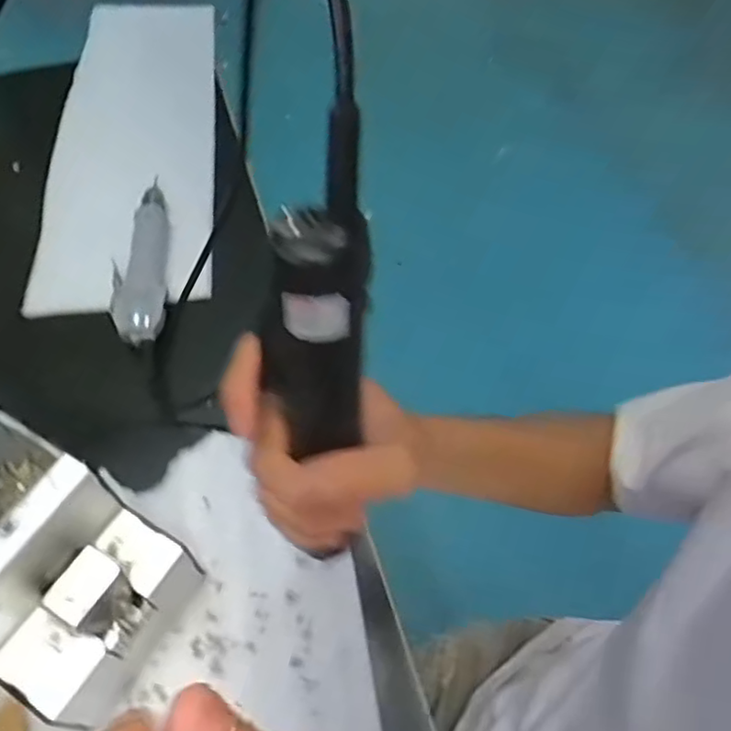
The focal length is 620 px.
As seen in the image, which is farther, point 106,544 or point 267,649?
point 267,649

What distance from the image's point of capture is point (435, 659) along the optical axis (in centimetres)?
58.4

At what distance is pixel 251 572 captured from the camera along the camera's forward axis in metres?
0.493

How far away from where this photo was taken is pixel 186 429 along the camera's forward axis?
560 mm

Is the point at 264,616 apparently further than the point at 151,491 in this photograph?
No

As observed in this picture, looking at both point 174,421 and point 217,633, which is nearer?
point 217,633

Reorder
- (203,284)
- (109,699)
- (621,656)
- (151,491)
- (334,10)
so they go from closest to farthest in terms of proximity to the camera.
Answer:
(334,10) < (621,656) < (109,699) < (151,491) < (203,284)

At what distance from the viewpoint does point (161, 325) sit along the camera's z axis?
60.9 centimetres

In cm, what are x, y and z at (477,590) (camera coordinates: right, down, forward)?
(14.8, 29.7, 82.6)

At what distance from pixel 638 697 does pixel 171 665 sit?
319mm

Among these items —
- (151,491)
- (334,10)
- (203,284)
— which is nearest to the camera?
(334,10)

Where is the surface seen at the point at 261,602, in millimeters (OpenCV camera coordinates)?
(-80, 183, 482)

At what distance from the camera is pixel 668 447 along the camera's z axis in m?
0.411

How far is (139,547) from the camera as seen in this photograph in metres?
0.435

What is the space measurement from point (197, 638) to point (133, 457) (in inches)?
6.37

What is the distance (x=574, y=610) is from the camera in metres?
0.833

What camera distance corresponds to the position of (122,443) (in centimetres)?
54.4

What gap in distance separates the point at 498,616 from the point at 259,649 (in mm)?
461

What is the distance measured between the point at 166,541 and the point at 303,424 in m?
0.217

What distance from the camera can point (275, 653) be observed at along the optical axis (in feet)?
1.521

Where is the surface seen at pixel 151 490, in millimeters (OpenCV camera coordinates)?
(-181, 106, 529)

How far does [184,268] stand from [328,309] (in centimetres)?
46.1

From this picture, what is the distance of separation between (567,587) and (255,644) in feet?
1.686
